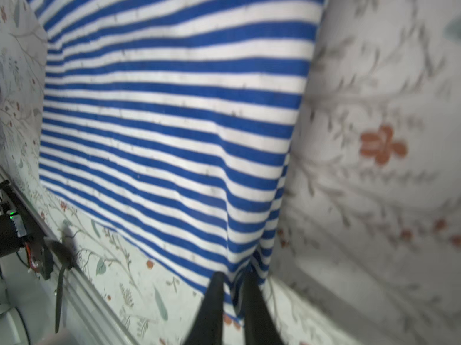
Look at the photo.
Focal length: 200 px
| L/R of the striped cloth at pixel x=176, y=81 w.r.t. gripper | left |
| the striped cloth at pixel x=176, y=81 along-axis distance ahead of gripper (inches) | 1.5 |
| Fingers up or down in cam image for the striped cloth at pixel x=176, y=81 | up |
